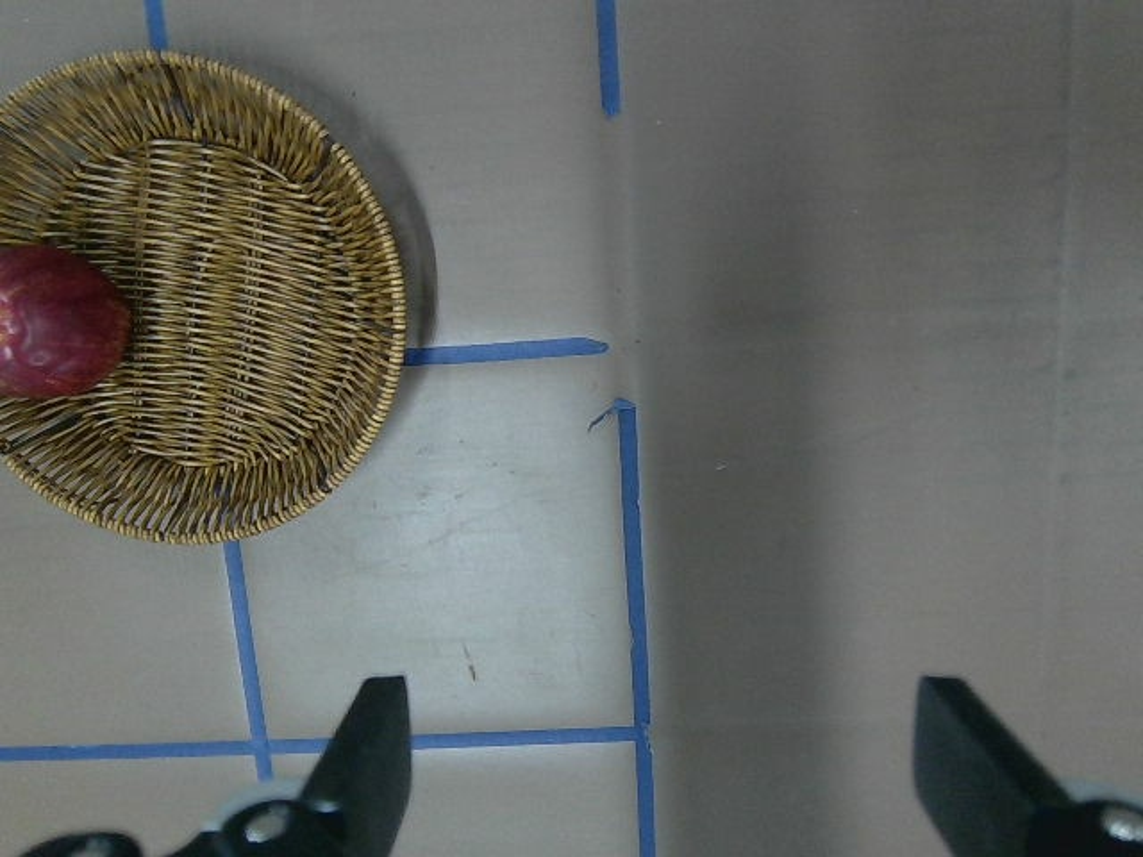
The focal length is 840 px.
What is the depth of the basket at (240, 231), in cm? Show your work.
Physical size ≈ 25.3 cm
Opposite edges: (203, 59), (203, 541)
Apparent size = 541 - 59 = 482 px
Depth = focal length * physical size / apparent size = 840 * 25.3 / 482 = 44.1 cm
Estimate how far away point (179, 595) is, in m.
0.51
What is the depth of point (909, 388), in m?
0.47
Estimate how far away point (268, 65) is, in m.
0.44
